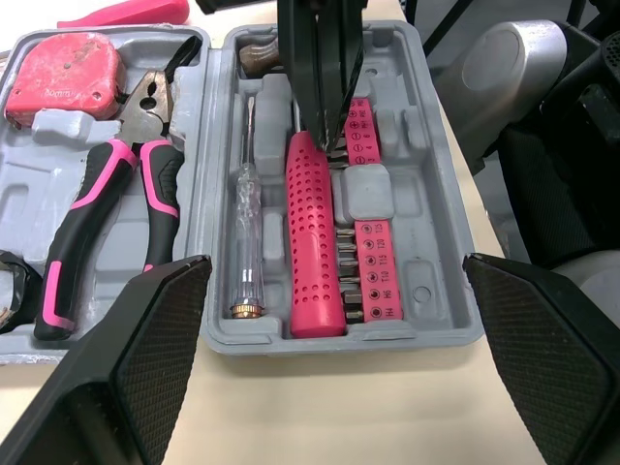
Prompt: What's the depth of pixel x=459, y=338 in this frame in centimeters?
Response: 14.8 centimeters.

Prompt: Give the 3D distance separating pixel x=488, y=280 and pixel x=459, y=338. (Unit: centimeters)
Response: 6.8 centimeters.

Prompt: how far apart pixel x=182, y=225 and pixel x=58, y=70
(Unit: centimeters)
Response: 13.2 centimeters.

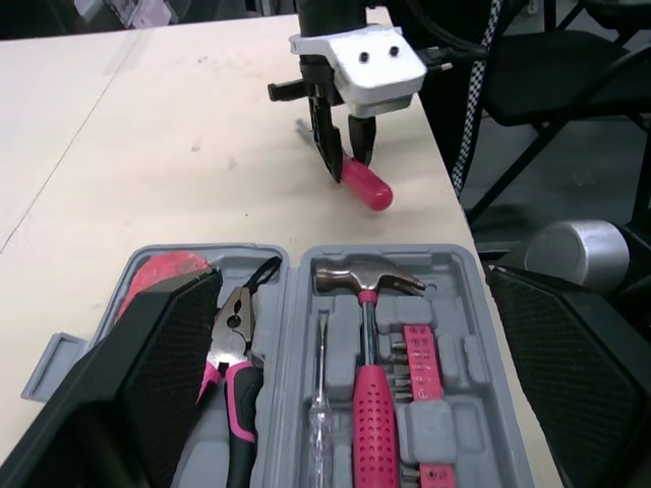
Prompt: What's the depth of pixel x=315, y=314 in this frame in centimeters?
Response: 25.9 centimeters.

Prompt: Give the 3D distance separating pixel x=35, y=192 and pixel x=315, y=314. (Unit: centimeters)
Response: 32.2 centimeters.

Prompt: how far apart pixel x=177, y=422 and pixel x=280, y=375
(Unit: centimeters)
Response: 15.9 centimeters.

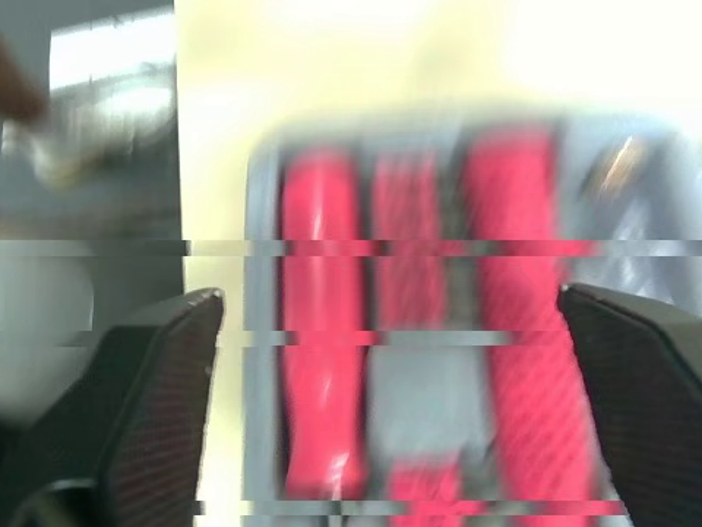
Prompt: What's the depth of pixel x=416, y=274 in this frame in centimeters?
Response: 15.5 centimeters.

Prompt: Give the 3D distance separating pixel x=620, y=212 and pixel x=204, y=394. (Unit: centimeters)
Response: 12.0 centimeters.

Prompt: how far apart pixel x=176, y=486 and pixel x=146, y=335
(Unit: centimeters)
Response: 2.0 centimeters.

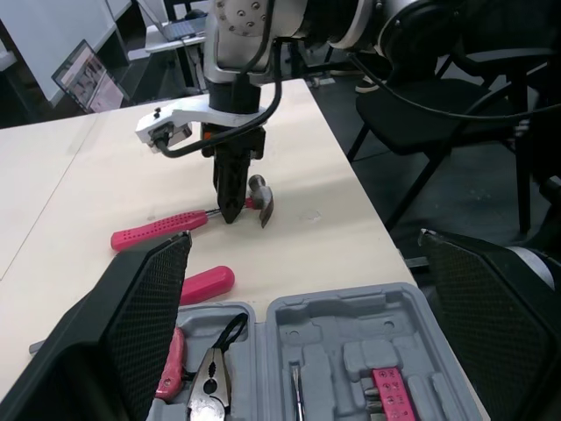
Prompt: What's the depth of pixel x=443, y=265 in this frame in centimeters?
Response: 9.1 centimeters.

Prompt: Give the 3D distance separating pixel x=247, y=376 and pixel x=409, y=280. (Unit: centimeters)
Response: 14.9 centimeters.

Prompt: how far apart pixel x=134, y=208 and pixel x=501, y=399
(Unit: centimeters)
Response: 40.6 centimeters.

